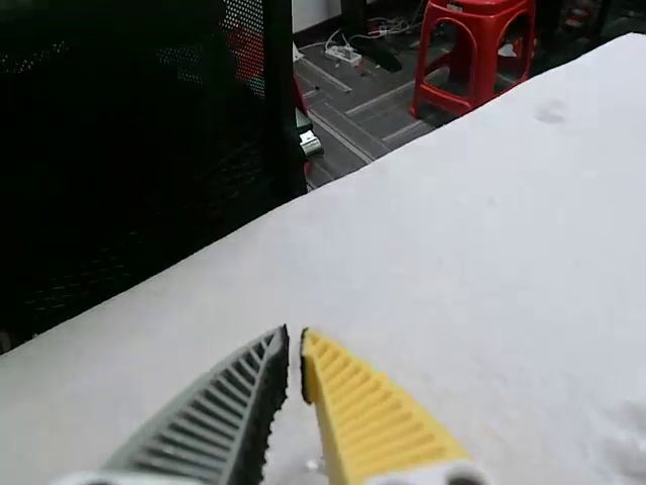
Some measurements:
how far is it pixel column 535, row 256 to pixel column 127, row 330
Measure in mm. Reply in plain English. They're about 247 millimetres apart.
What's the distance from my viewpoint to pixel column 535, row 256? Measure in mm. Reply in plain English. That's 270 millimetres.
Camera distance of pixel column 418, row 369? Measure in mm. Reply in plain English. Approximately 242 millimetres.
So how far away from us is pixel column 478, row 331 in this picture? Measure in mm. Reply in plain English. 249 millimetres or so.
Pixel column 127, row 330 is less than 440 millimetres from camera, true? Yes
Looking at this photo, what's the depth of pixel column 554, row 338? Measure in mm. Reply in plain English. Maybe 244 millimetres.
